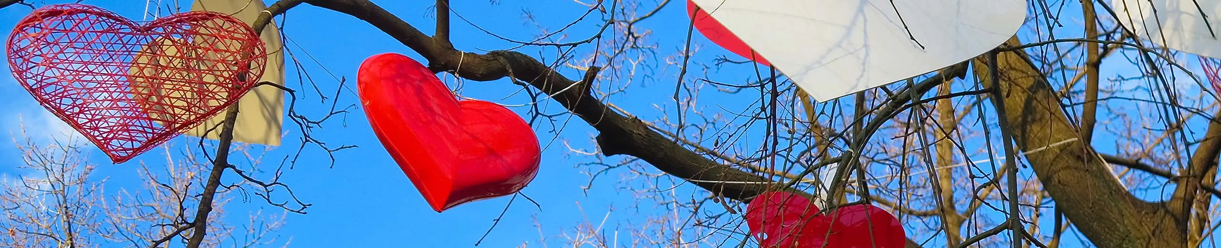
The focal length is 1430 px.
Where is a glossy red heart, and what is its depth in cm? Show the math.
Pixel: (445, 135)
Edges: (356, 76), (522, 186)
Size in pixels = sqrt((522 - 356)^2 + (186 - 76)^2) = 199 px
Actual size ≈ 39.0 cm
Depth = focal length * actual size / size in pixels = 1430 * 39.0 / 199 = 280.3 cm
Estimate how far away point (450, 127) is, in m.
2.82
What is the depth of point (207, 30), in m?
2.86
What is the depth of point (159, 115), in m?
2.88
